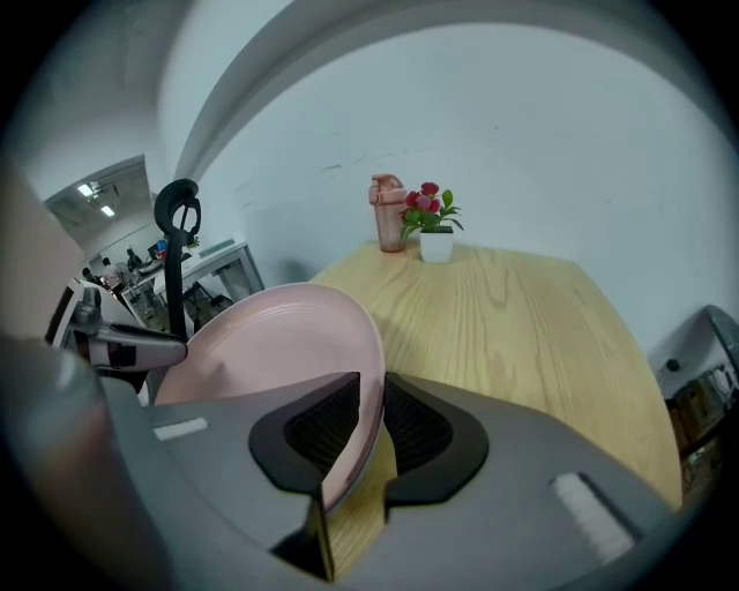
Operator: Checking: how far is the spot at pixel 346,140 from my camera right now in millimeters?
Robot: About 411 mm from the camera.
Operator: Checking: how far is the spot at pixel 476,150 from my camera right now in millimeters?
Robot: About 298 mm from the camera.
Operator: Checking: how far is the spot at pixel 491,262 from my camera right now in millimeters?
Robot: About 331 mm from the camera.
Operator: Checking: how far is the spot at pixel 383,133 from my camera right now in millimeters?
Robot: About 364 mm from the camera.
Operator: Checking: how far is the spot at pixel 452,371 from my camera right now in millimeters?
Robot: About 156 mm from the camera.
